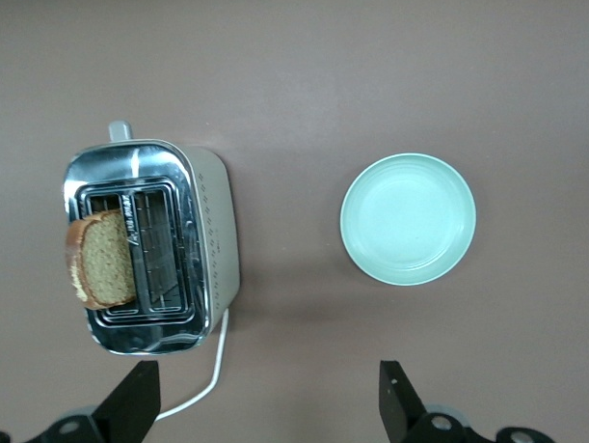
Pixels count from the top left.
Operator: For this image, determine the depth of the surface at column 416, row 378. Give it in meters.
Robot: 0.611 m.
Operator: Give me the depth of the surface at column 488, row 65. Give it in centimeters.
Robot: 54.3 cm.
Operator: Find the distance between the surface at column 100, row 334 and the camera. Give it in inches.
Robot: 17.1 in.
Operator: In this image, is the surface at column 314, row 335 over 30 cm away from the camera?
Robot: Yes.
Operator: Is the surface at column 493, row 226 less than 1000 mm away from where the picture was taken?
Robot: Yes.
